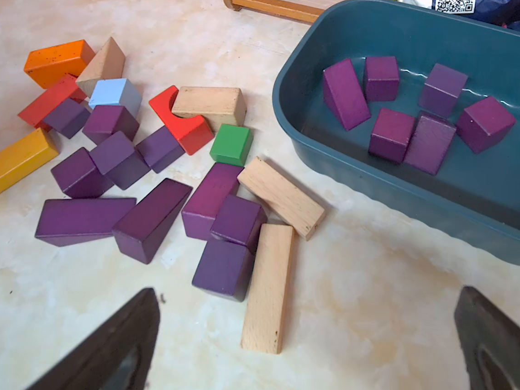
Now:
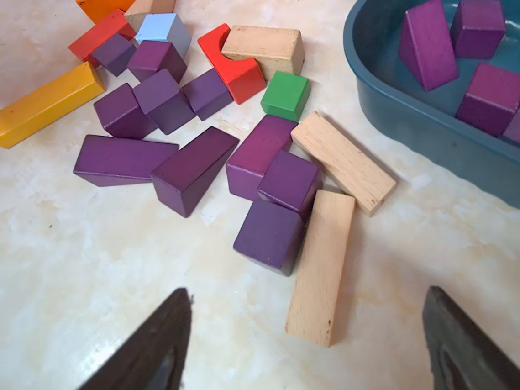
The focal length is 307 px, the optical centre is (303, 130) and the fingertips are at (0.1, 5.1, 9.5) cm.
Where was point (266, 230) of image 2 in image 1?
[220, 265]
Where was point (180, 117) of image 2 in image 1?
[135, 172]
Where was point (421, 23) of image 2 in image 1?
[336, 79]
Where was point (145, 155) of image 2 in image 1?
[105, 212]
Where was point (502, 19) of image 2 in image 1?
[397, 71]
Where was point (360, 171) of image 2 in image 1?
[296, 204]
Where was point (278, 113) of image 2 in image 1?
[225, 160]
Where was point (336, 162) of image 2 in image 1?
[276, 199]
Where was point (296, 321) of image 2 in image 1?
[249, 337]
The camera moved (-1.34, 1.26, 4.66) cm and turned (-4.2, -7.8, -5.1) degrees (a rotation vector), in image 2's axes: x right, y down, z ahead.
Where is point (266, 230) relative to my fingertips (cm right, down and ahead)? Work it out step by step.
In image 1: (220, 265)
Lens distortion: small
Corrected for the turn = (220, 265) rotated by (4.2, 7.8, 5.1) degrees = (255, 230)
Shift in x = 255 − 266 = -11 px
Pixels from centre = 255 − 303 = -48 px
Depth = (focal length × move right − pixels from centre × move ahead) / shift = (307 × (-1.34) − (-48) × 4.66) / (-11) = (-411.38 − (-223.68)) / (-11) = -187.7 / (-11) = 17.1 cm
Right of the camera ≈ -2.0 cm
Down from the camera ≈ 5.1 cm
From the fingertips = (right, down, depth) − fingertips = (-2.0, 5.1, 17.1) − (0.1, 5.1, 9.5) = (-2.1, 0.0, 7.6) cm
If I closed now, would that point be between the fingertips? no
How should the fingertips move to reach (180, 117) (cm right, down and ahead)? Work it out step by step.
In image 1: (135, 172)
Lens distortion: small, but non-square pixels can throw off triangulation
Depth by eye ≈ 24.4 cm
Right of the camera = (x − centre x) × depth / focal length = (180 − 303) × 24.4 / 307 = -9.8 cm
Down from the camera = (y − centre y) × depth / focal length = (117 − 130) × 24.4 / 307 = -1.0 cm
From the fingertips = (right, down, depth) − fingertips = (-9.8, -1.0, 24.4) − (0.1, 5.1, 9.5) = (-9.9, -6.1, 14.9) cm
If I closed now, would that point be between the fingertips? no
